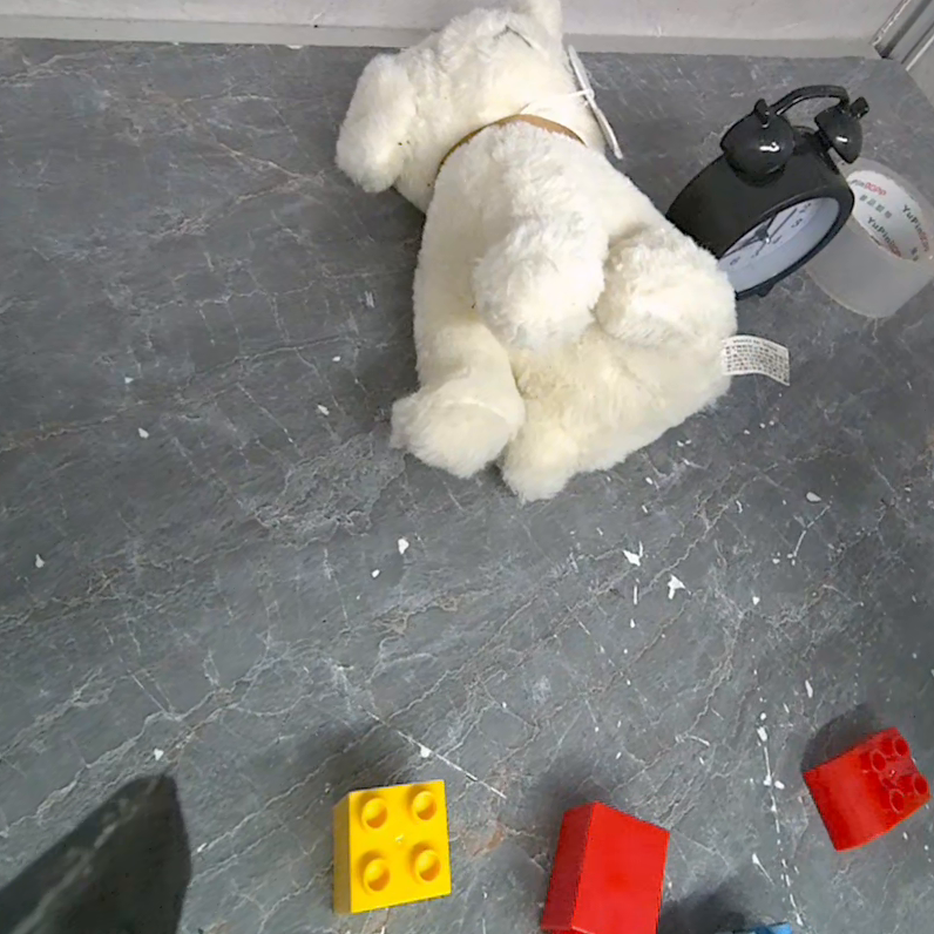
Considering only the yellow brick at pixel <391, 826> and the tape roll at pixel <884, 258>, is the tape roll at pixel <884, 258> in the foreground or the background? the background
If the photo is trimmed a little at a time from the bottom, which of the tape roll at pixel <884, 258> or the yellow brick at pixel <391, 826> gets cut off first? the yellow brick
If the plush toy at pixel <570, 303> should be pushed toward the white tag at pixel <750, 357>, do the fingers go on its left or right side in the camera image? left
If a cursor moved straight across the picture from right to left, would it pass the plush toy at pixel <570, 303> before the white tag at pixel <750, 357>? no
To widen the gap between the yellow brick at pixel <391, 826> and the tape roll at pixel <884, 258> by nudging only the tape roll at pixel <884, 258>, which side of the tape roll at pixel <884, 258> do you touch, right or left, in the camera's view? left
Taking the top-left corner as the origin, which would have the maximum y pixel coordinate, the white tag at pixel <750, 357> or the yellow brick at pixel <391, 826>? the yellow brick
